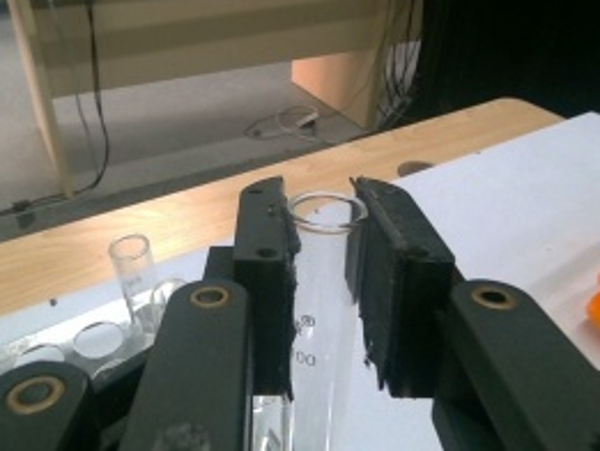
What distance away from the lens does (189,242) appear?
39.3cm

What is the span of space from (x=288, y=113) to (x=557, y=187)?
173.8 cm

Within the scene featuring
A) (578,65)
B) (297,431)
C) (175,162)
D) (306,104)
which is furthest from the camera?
(306,104)

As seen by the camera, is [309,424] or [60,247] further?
[60,247]

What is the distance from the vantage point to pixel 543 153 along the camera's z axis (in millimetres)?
502

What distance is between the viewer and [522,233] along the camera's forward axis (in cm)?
39.7

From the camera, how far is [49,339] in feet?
0.639

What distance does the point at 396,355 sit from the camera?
8.4 cm

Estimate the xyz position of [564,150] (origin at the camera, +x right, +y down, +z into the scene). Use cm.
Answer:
(26.2, -7.5, 51.0)

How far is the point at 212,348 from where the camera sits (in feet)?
0.205

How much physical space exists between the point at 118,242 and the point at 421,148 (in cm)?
41.5

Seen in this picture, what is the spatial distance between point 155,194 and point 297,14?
752 mm

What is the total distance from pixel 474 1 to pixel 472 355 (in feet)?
4.852

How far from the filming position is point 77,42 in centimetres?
130.7

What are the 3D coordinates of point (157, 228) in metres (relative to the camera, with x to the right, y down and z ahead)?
(-0.118, 0.003, 0.404)

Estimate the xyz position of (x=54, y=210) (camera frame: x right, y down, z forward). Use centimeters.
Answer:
(-75.6, -4.6, 148.4)

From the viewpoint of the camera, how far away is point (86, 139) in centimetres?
160.8

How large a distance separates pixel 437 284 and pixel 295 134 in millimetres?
1916

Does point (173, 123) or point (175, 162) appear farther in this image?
point (173, 123)

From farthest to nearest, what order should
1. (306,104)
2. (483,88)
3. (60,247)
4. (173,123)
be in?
(306,104)
(173,123)
(483,88)
(60,247)

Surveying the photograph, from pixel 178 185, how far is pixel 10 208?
52.0 centimetres

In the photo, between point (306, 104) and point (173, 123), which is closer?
point (173, 123)

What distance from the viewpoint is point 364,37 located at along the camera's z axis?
1816mm
